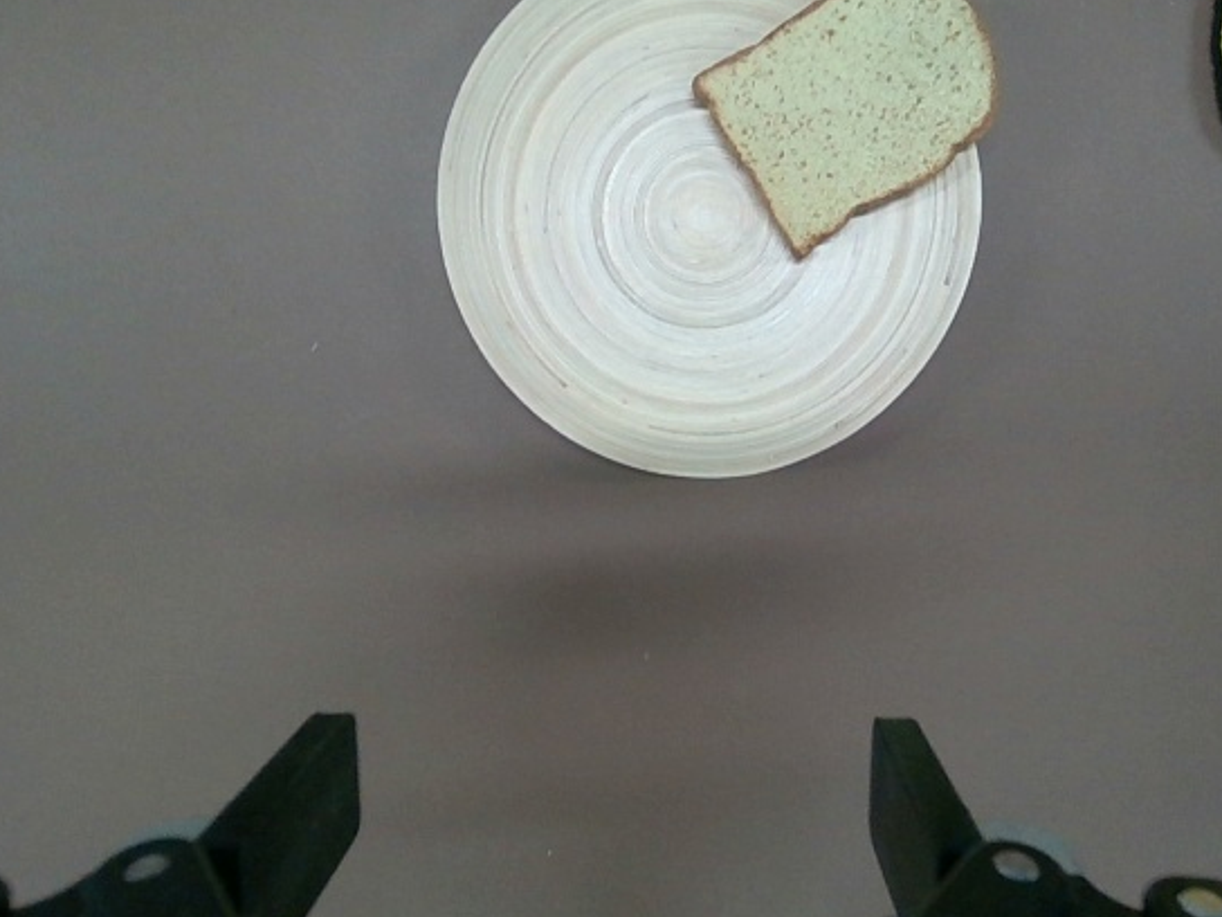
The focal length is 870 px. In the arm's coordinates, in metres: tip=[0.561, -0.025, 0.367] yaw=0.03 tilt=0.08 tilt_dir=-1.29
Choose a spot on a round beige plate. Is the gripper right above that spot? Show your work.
Round beige plate: pixel (630, 284)
Going straight down, the gripper lands at: (644, 411)
Offset right in the picture ≈ -0.007 m
Offset up in the picture ≈ 0.074 m
Picture right, in the arm's axes = (cos(yaw), sin(yaw)) = (cos(0.03), sin(0.03)) = (1.000, 0.030)
Picture up, in the arm's axes = (-sin(yaw), cos(yaw)) = (-0.030, 1.000)
Move = offset right × picture right + offset up × picture up = -0.007 × (1.000, 0.030) + 0.074 × (-0.030, 1.000) = (-0.009, 0.074) m
Goal = tip + move = (0.561, -0.025) + (-0.009, 0.074) = (0.552, 0.049) m
Length of the move = √((-0.009)² + 0.074²) = 0.075 m
Lined up (within 0.02 m)? 0.075 ≥ 0.02, so no
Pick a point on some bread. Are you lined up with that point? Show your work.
Bread: pixel (859, 97)
Going straight down, the gripper lands at: (644, 411)
Offset right in the picture ≈ 0.120 m
Offset up in the picture ≈ 0.171 m
Picture right, in the arm's axes = (cos(yaw), sin(yaw)) = (cos(0.03), sin(0.03)) = (1.000, 0.030)
Picture up, in the arm's axes = (-sin(yaw), cos(yaw)) = (-0.030, 1.000)
Move = offset right × picture right + offset up × picture up = 0.120 × (1.000, 0.030) + 0.171 × (-0.030, 1.000) = (0.115, 0.175) m
Goal = tip + move = (0.561, -0.025) + (0.115, 0.175) = (0.676, 0.150) m
Length of the move = √(0.115² + 0.175²) = 0.209 m
Lined up (within 0.02 m)? 0.209 ≥ 0.02, so no
